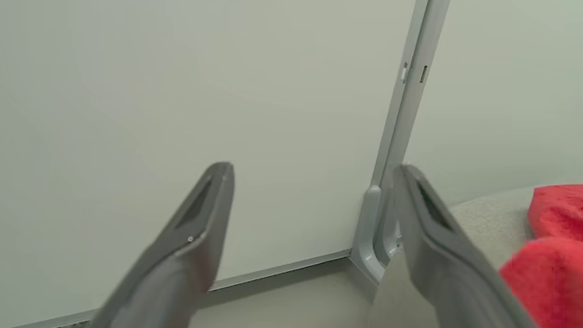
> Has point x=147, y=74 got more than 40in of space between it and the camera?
No
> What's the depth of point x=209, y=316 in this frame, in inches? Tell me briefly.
Seen from the camera, point x=209, y=316 lies at a depth of 30.1in.
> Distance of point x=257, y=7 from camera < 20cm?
No
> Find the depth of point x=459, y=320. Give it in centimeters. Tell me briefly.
Point x=459, y=320 has a depth from the camera of 7.0cm.
